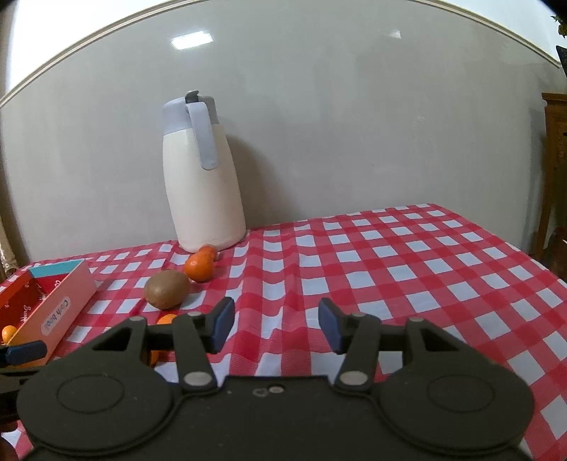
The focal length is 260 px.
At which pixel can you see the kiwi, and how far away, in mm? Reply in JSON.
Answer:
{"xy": [167, 289], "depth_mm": 288}

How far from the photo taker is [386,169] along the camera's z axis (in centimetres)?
53.9

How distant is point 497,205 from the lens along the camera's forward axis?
57.8 centimetres

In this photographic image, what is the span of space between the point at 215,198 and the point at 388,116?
0.406m

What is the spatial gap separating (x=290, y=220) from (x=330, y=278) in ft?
0.895

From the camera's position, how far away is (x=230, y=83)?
0.464 meters

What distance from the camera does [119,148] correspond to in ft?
1.634

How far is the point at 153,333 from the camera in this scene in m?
0.087

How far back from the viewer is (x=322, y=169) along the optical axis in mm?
537

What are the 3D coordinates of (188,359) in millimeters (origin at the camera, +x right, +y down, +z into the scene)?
(-24, 33, 65)

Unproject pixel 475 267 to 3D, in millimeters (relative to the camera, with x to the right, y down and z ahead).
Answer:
(261, 35, 274)

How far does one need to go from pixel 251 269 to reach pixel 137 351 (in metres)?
0.282

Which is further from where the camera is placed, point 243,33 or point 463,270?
point 243,33

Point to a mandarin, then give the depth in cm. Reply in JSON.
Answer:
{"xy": [199, 267], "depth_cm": 34.2}

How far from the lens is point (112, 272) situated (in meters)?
0.421

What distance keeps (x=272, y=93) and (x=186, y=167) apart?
0.243m

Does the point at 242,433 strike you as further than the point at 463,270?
No

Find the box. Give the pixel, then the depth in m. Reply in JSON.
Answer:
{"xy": [53, 305], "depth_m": 0.245}

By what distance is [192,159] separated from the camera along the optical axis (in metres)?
0.383
